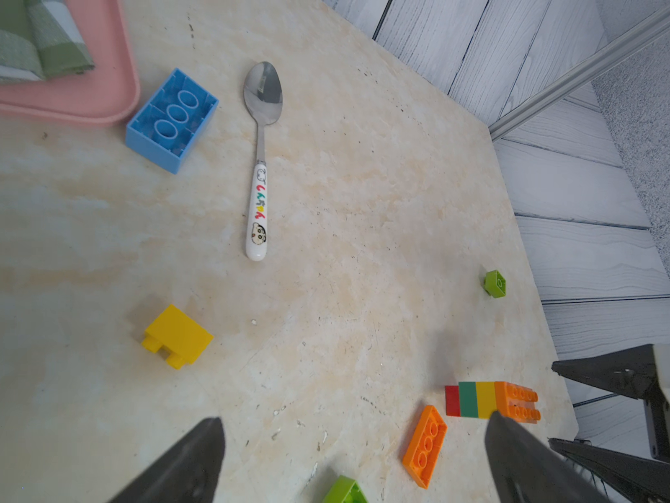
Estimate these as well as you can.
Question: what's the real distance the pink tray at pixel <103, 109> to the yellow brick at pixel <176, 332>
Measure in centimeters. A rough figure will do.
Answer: It comes to 15 centimeters.

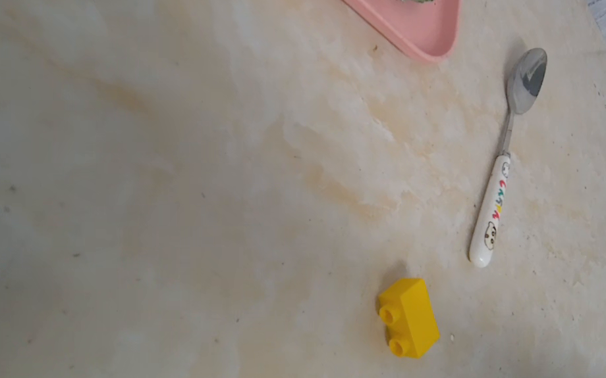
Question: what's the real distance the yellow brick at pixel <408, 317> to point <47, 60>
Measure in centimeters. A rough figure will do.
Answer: It comes to 17 centimeters.

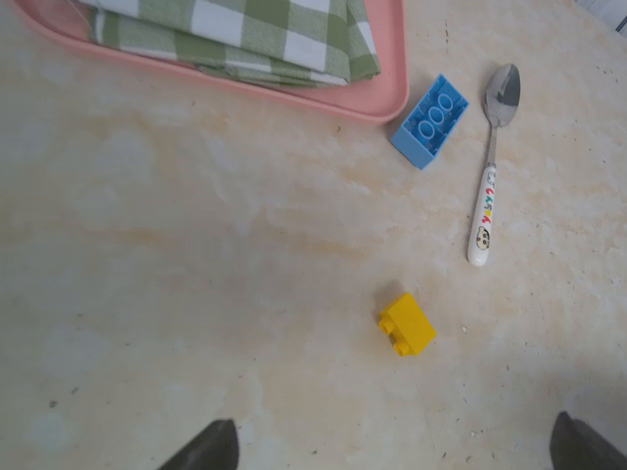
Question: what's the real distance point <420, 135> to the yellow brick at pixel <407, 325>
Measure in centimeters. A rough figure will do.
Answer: It comes to 12 centimeters.

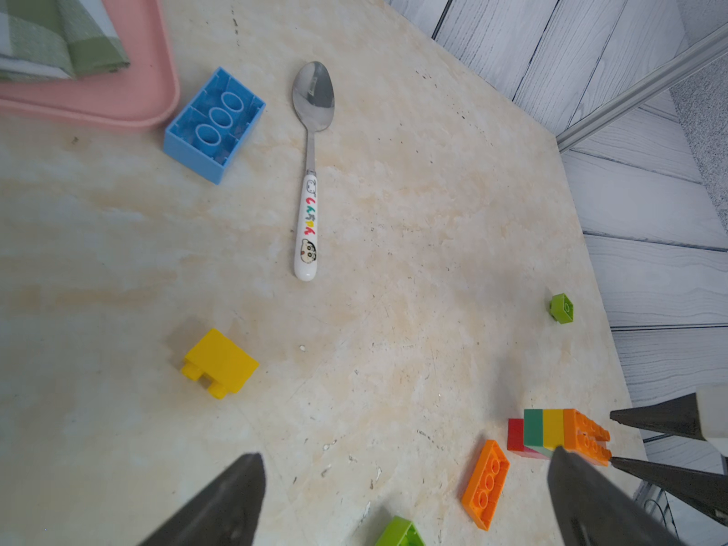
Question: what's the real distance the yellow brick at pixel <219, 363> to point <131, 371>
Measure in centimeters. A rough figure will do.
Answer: It comes to 4 centimeters.

